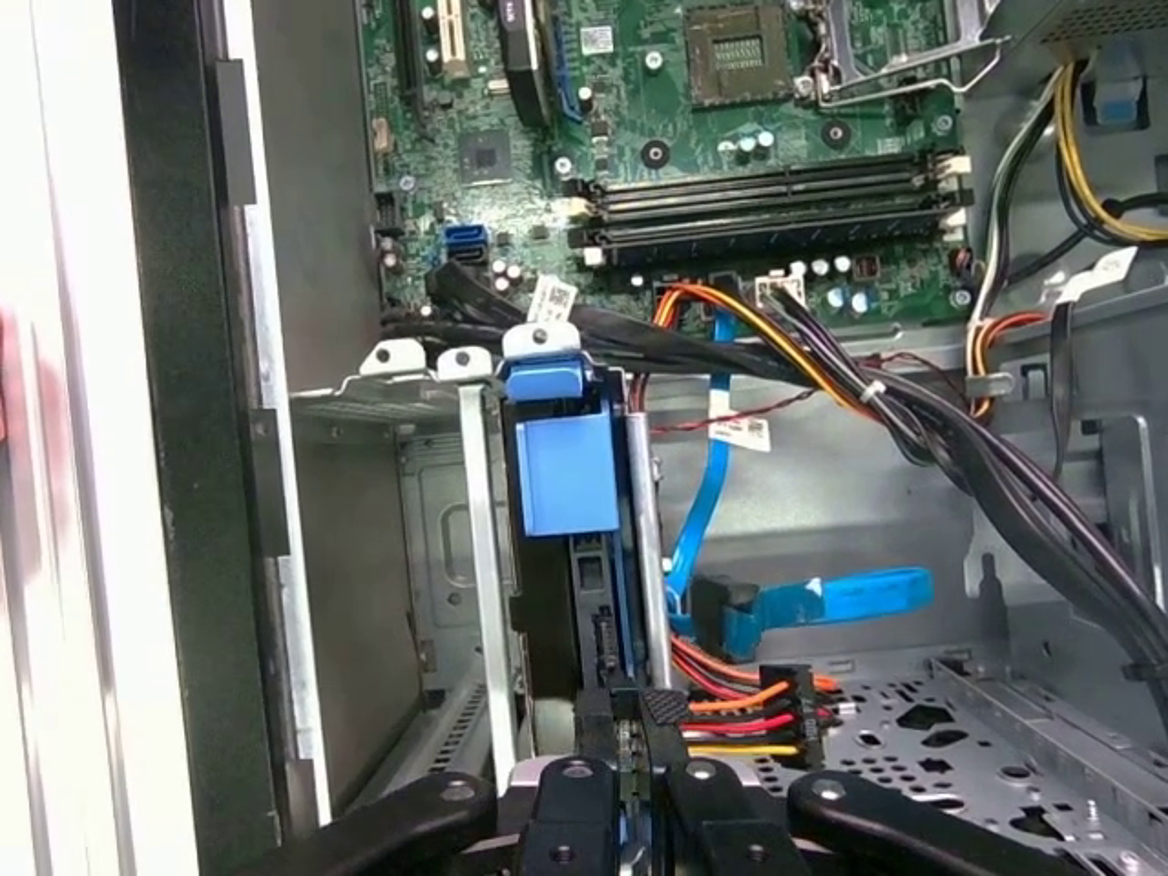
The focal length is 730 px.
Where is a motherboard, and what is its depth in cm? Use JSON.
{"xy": [623, 146], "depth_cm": 30.2}
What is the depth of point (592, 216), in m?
0.288
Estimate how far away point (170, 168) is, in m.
0.150
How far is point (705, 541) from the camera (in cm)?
31.9
